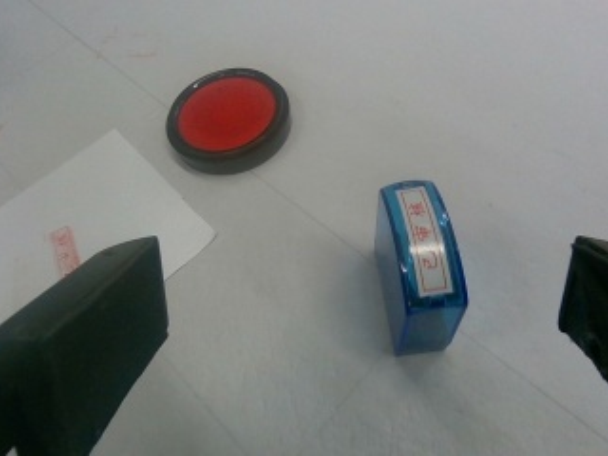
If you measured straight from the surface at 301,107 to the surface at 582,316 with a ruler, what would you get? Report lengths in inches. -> 7.5 in
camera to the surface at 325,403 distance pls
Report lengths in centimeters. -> 16.2 cm
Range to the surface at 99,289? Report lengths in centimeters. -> 7.1 cm
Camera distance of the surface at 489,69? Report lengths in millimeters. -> 238 mm
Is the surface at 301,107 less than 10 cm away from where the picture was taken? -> nope
